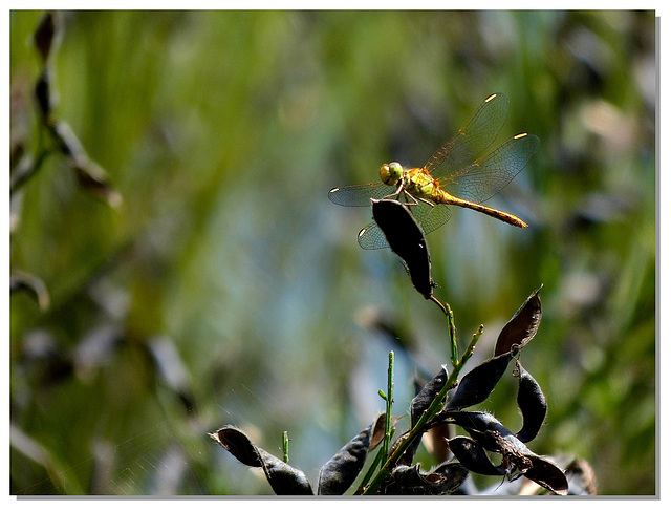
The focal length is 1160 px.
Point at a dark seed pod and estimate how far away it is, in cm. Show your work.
Position in the image: (426, 480)
Opposite edges: (385, 488), (468, 474)
Apparent size = sqrt((468 - 385)**2 + (488 - 474)**2) = 84 px
Real size ~ 2.1 cm
Depth = focal length * real size / apparent size = 1160 * 2.1 / 84 = 29.0 cm
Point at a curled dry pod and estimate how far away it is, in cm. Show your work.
Position in the image: (265, 461)
Opposite edges: (218, 430), (311, 494)
Apparent size = sqrt((311 - 218)**2 + (494 - 430)**2) = 113 px
Real size ~ 2.9 cm
Depth = focal length * real size / apparent size = 1160 * 2.9 / 113 = 29.8 cm
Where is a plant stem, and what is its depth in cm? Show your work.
Position in the image: (429, 410)
Opposite edges: (366, 494), (479, 326)
Apparent size = sqrt((479 - 366)**2 + (494 - 326)**2) = 202 px
Real size ~ 5.2 cm
Depth = focal length * real size / apparent size = 1160 * 5.2 / 202 = 29.9 cm
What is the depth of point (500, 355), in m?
0.291
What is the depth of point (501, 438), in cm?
28.6
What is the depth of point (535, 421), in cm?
29.2
